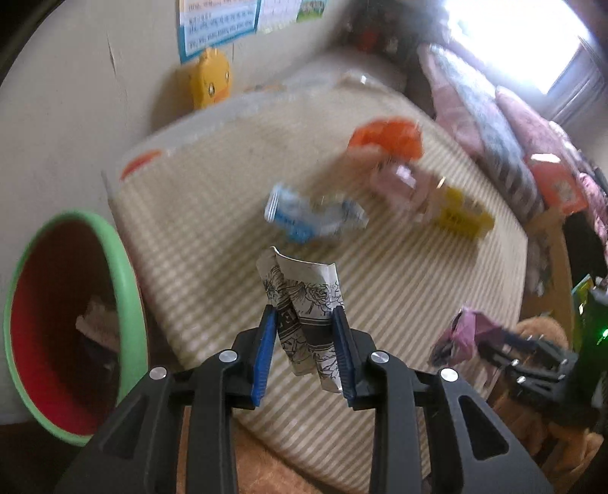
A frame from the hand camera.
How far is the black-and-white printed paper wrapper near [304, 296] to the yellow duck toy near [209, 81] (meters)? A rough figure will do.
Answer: Approximately 0.63 m
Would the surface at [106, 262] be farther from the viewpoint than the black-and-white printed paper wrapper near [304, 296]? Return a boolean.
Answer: True
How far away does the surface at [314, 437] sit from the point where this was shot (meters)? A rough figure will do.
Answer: Approximately 0.15 m
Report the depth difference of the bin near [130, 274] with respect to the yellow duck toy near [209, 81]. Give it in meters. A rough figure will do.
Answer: Approximately -0.30 m
